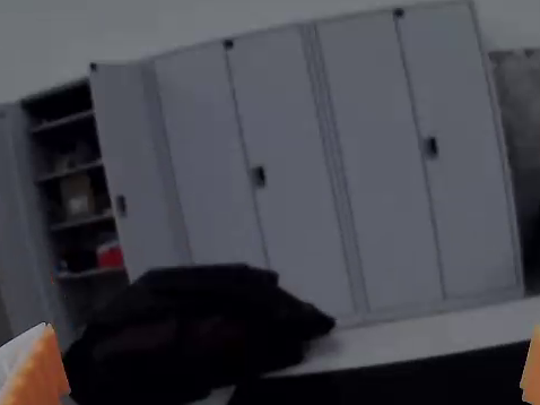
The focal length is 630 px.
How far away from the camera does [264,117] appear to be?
3569 millimetres

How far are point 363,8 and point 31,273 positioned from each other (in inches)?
105.93

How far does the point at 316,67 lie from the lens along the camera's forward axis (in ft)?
11.366

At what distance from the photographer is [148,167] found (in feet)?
11.779

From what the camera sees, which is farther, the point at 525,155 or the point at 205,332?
the point at 525,155

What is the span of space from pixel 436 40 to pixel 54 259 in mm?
2873

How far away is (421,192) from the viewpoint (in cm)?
345.3

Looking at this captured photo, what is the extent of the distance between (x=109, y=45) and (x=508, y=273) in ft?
9.196

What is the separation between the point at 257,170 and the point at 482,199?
4.322 ft

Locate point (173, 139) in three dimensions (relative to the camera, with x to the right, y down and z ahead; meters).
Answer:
(-0.582, -0.380, 3.696)

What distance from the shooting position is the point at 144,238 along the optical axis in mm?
3519

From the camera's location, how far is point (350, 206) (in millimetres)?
3541

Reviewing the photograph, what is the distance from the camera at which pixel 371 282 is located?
140.91 inches

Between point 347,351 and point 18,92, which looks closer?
point 347,351

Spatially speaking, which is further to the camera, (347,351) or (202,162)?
(202,162)

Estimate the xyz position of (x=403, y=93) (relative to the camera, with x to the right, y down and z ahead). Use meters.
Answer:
(0.746, -0.620, 3.395)

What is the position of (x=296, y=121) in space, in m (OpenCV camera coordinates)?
(0.149, -0.462, 3.537)

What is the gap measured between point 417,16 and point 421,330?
2.688 metres

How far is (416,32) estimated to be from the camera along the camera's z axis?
3.339 metres

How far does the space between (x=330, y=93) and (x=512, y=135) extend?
1.267 metres

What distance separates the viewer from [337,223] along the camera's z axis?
3.572m
